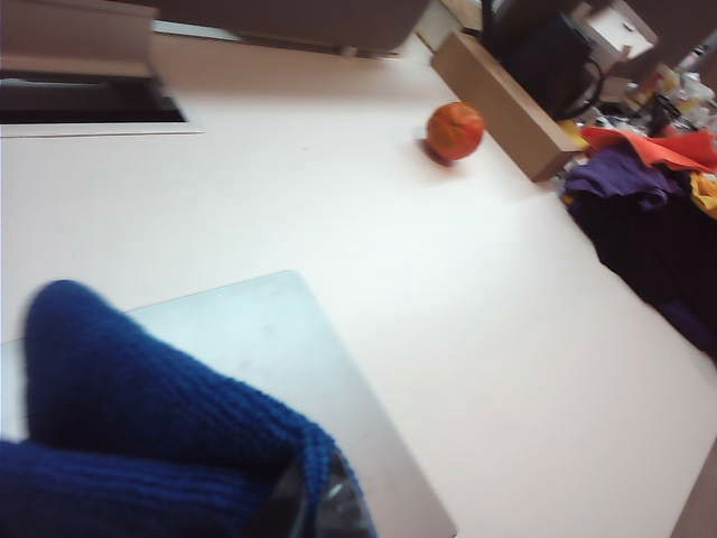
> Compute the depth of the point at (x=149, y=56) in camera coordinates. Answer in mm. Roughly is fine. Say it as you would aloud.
five hundred fourteen millimetres
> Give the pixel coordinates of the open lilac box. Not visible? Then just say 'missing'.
missing
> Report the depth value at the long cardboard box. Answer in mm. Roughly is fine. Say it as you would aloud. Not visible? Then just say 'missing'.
eight hundred thirty-one millimetres
